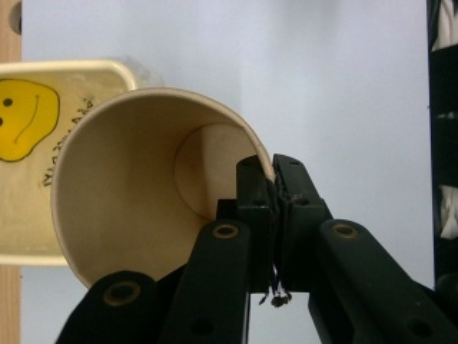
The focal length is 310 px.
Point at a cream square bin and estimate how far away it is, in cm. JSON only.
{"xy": [0, 228], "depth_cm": 28.3}
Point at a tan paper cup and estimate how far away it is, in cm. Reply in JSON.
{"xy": [153, 149], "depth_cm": 15.8}
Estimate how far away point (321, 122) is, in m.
0.359
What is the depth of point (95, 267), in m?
0.106
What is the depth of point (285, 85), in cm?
36.5
